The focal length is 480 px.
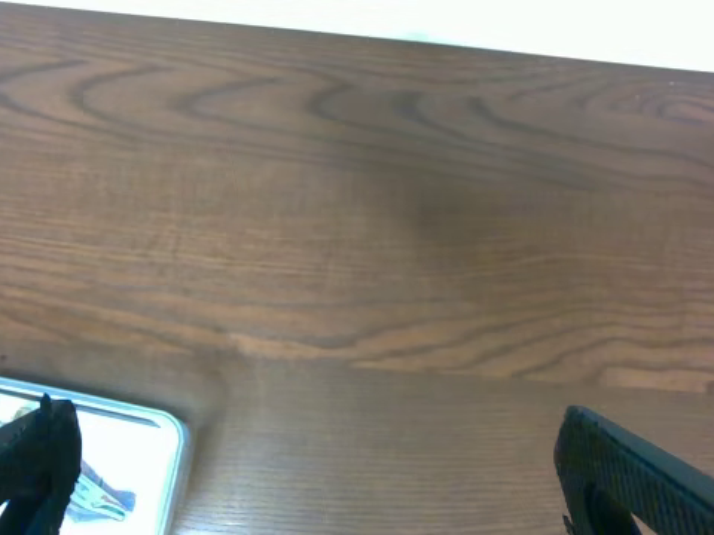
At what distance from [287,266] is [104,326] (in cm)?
17.0

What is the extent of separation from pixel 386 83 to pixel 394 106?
0.03 meters

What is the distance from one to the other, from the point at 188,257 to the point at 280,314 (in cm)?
10.0

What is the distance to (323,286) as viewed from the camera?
1.452 feet

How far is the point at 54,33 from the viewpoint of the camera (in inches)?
18.81

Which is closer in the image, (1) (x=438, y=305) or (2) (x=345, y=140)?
(1) (x=438, y=305)

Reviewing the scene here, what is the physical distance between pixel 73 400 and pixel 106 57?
1.132ft

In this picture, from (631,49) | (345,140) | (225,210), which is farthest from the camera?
(631,49)

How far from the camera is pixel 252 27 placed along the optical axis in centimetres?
50.7

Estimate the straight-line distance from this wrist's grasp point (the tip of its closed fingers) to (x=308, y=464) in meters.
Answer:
0.33

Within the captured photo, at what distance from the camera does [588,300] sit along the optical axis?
47.0cm

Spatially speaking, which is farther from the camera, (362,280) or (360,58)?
(360,58)

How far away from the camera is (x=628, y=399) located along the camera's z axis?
44.9 cm

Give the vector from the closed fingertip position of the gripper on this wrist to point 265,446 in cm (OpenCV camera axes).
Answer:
(-6.9, 11.6, 30.5)

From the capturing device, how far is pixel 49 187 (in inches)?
17.11

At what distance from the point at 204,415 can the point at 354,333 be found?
0.15 m

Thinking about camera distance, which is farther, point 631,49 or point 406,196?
point 631,49

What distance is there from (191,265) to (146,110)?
0.17 meters

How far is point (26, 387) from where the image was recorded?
1.194ft

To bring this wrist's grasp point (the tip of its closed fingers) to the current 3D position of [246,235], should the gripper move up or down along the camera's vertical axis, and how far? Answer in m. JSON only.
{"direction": "up", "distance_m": 0.064}

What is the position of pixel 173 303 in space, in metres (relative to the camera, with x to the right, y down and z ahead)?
(-0.165, 0.033, 0.421)

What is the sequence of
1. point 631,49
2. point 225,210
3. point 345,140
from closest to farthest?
1. point 225,210
2. point 345,140
3. point 631,49

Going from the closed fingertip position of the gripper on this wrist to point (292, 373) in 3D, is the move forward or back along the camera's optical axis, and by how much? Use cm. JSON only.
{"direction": "forward", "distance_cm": 32.4}

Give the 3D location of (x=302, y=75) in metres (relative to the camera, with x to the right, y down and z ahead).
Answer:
(-0.057, -0.201, 0.499)

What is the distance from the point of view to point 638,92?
0.54 metres

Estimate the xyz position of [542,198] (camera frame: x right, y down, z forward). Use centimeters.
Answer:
(18.2, -6.9, 49.3)

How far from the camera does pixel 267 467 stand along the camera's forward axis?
39.5cm
